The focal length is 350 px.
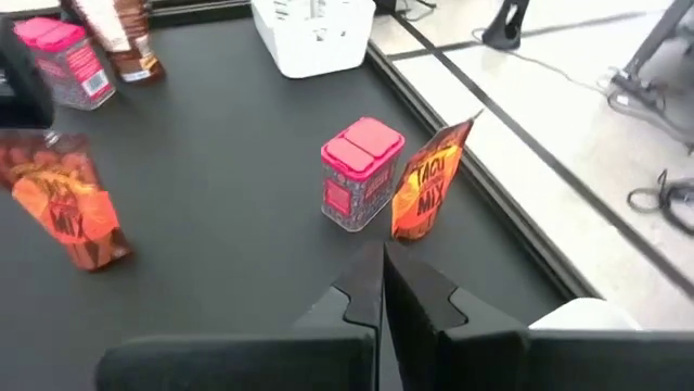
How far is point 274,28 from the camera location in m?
0.437

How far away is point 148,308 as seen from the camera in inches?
10.96

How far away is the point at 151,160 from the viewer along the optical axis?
0.378 meters

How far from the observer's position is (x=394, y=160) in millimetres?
305

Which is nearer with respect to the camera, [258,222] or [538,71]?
[258,222]

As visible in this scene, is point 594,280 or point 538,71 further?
point 538,71

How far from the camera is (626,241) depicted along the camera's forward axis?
136.9cm

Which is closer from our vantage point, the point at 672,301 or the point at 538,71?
the point at 672,301

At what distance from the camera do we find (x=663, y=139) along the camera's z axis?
5.827ft

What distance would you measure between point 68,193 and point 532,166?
1718 mm

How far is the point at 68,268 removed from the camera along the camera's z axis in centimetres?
29.5

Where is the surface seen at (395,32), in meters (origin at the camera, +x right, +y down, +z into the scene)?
(0.310, -1.099, 2.344)

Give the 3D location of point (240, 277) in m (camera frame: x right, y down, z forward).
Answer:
(-0.093, 0.069, 0.300)

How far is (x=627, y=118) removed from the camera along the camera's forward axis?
187.4 centimetres

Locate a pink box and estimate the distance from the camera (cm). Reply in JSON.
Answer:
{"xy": [360, 175], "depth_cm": 27.3}

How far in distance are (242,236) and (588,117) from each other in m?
2.118

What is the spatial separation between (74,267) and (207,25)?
17.00 inches

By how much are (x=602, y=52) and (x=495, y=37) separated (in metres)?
0.740

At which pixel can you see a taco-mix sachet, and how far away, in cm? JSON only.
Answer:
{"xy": [428, 179], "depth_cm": 28.8}
